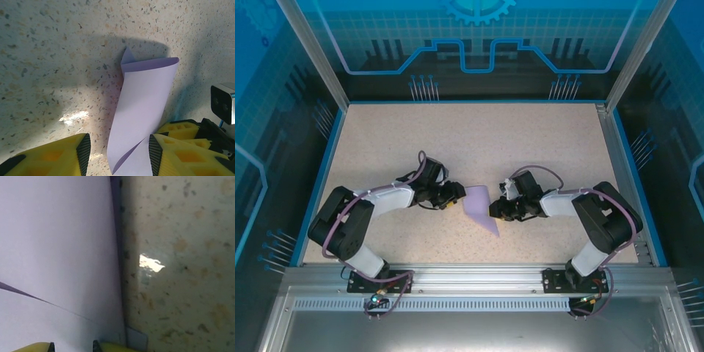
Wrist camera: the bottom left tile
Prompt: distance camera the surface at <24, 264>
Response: 109 millimetres

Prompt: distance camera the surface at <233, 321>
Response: 68 millimetres

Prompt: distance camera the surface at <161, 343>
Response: 82 millimetres

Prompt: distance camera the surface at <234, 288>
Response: 66 millimetres

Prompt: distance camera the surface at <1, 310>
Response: 133 millimetres

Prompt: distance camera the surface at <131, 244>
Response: 80 millimetres

